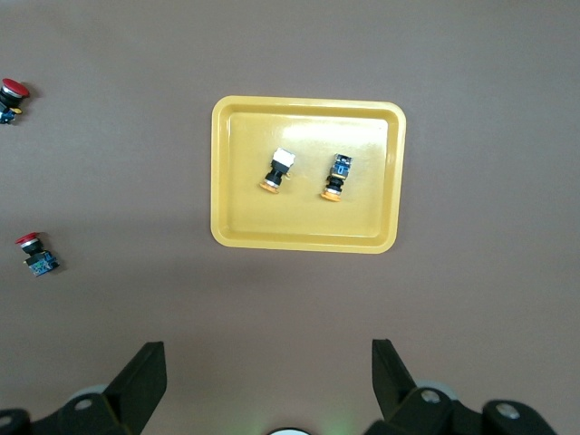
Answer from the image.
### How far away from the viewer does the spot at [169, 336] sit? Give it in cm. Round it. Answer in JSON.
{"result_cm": 70}

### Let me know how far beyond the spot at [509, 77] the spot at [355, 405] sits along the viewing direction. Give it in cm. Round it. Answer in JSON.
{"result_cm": 10}

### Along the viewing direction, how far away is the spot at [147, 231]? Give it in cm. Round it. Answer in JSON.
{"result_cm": 67}

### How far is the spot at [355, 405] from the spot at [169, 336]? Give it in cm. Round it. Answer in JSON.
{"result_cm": 40}

